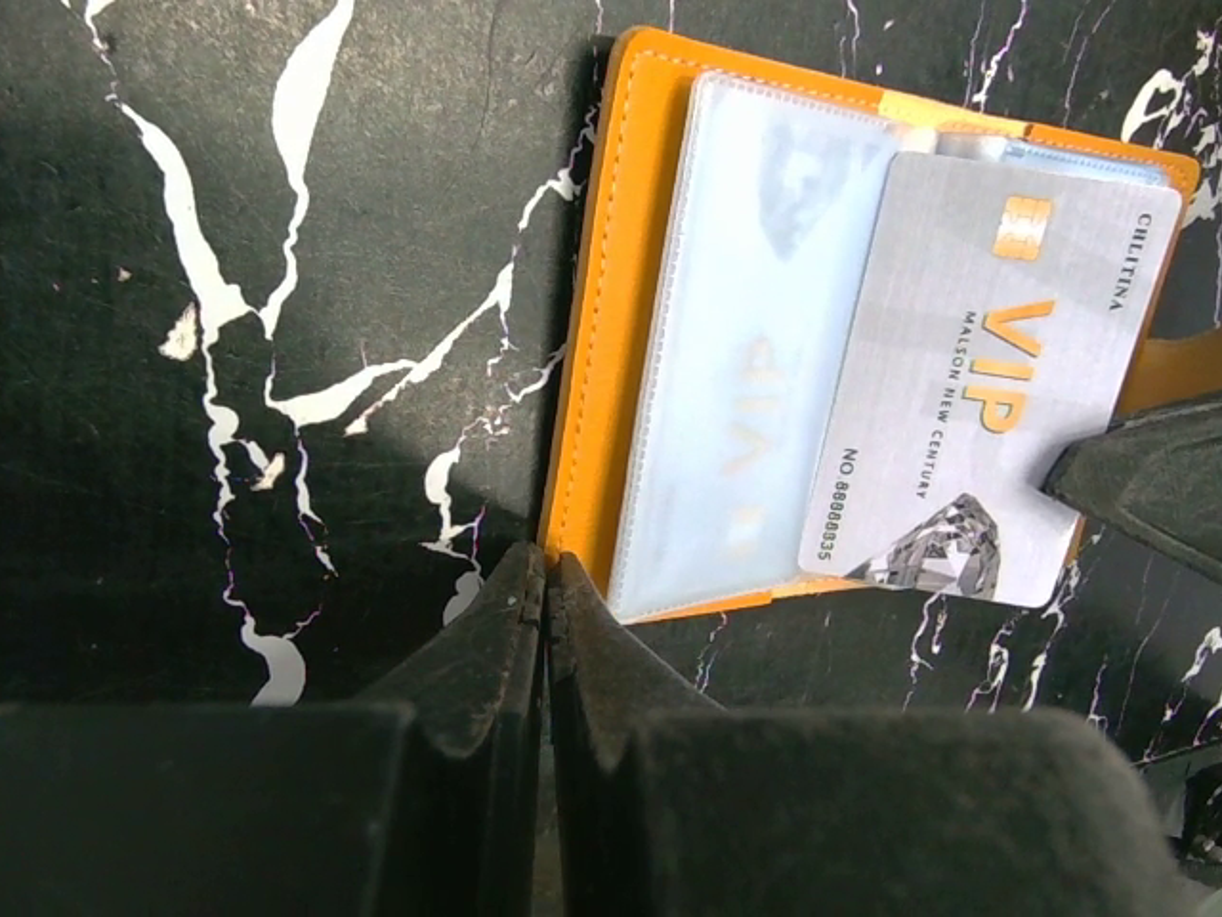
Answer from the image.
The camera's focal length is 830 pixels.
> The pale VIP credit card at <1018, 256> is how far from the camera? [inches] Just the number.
6.2
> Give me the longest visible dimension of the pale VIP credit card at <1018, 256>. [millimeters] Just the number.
86
